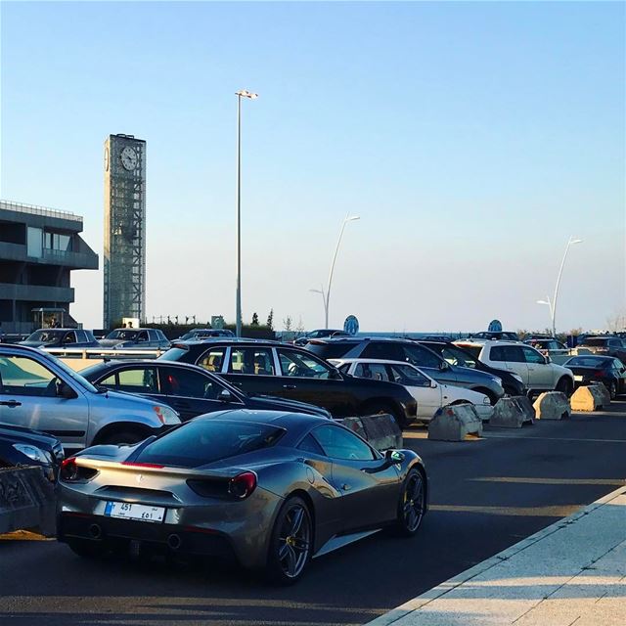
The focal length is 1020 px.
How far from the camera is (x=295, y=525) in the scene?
25.4ft

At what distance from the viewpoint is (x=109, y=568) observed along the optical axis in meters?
8.07

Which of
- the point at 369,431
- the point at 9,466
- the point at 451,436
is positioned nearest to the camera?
the point at 9,466

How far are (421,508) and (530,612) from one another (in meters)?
3.27

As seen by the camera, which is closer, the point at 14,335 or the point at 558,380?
the point at 558,380

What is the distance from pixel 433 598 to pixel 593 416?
20.2 meters

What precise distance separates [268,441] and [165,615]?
1801mm

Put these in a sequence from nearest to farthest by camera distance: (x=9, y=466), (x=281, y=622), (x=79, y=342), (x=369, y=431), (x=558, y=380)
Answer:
(x=281, y=622) → (x=9, y=466) → (x=369, y=431) → (x=558, y=380) → (x=79, y=342)

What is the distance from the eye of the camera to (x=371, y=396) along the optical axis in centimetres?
1881

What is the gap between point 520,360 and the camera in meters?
29.2

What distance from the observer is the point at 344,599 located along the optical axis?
24.0 ft

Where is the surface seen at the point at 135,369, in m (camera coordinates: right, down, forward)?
(-2.52, 0.80, 14.48)

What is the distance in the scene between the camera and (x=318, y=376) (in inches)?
727

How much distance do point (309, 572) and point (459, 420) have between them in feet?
37.8

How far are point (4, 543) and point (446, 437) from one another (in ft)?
37.7

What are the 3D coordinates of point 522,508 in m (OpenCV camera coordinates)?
(2.38, 2.21, 11.57)

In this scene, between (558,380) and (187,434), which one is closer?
(187,434)

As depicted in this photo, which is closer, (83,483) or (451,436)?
(83,483)

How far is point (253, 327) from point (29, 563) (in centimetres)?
6954

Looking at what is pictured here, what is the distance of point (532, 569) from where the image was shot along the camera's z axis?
26.2 ft

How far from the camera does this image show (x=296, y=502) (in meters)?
7.74

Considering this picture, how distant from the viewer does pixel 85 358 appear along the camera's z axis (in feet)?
79.6

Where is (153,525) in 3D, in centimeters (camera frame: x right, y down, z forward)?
(-114, 152, 730)
